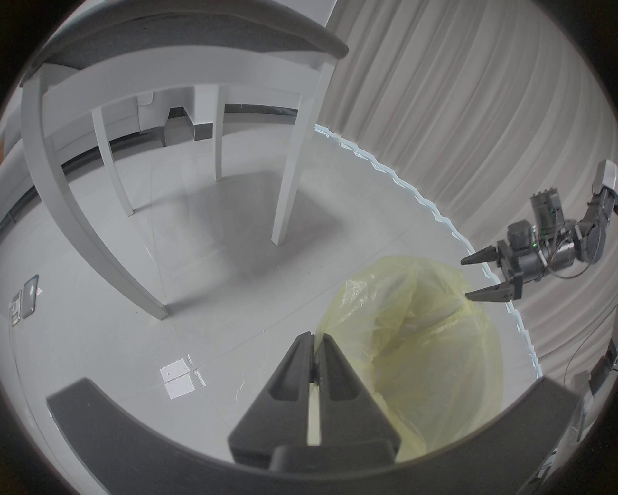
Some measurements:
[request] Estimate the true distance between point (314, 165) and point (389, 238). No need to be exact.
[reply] 565 millimetres
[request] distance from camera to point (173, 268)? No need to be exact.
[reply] 324 millimetres
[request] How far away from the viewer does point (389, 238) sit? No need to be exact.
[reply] 645 millimetres
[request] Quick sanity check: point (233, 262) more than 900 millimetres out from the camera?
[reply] no
